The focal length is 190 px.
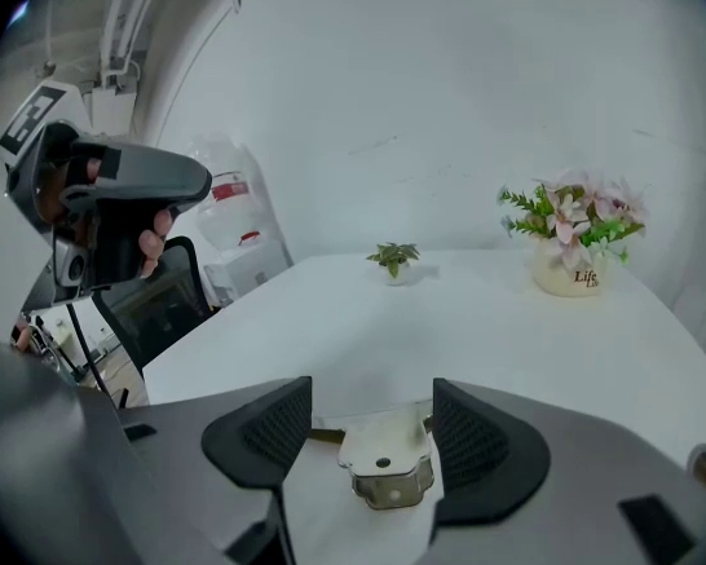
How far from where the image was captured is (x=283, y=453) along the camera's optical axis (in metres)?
0.07

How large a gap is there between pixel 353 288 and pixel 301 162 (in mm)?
533

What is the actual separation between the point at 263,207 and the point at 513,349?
96.4 cm

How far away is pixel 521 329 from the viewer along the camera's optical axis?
18.7cm

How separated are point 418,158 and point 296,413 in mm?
566

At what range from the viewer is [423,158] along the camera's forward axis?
43.8cm

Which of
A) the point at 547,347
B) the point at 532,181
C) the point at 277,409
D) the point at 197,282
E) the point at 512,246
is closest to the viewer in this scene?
the point at 277,409

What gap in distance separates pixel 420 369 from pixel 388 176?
50.6cm

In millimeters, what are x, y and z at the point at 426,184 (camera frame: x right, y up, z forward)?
(190, 263, 465)

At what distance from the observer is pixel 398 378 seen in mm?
190

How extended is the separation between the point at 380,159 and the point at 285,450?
61.0cm

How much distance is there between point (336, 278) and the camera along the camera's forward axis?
1.541ft

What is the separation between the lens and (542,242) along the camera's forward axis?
0.21 m

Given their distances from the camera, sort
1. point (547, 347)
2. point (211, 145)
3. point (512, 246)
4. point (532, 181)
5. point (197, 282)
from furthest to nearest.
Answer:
point (197, 282)
point (211, 145)
point (512, 246)
point (532, 181)
point (547, 347)

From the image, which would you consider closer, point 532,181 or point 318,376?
point 318,376

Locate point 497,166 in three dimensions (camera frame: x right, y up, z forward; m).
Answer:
(0.337, 0.281, 0.353)

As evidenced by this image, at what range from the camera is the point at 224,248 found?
77.1 cm

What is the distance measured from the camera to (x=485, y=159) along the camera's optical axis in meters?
0.36

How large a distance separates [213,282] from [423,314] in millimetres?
913

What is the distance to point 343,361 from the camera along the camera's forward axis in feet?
0.76

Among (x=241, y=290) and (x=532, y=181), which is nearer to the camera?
(x=532, y=181)

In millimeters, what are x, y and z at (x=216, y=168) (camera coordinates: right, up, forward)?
(-546, 446, 635)

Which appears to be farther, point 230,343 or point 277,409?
point 230,343
